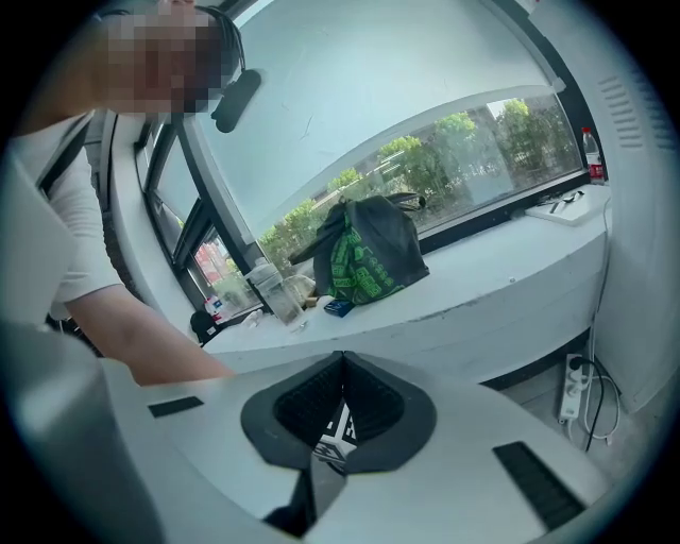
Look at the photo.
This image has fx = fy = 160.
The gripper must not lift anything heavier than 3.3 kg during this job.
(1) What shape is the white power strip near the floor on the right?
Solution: It is a long, narrow rectangle.
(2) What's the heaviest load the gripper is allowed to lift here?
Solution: The gripper may lift at most 3.3 kg.
(3) Please tell me the depth of the counter at <478, 276> as seen from the camera.
Solution: 0.276 m
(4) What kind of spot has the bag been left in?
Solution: It is on a white ledge beside a large window.
(5) Report the depth value at the surface at <367, 353>.
Solution: 0.343 m
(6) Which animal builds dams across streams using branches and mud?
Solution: The beaver
(7) How far back from the lens is the surface at <420, 304>?
Solution: 0.312 m
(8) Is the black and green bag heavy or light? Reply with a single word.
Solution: Unknown
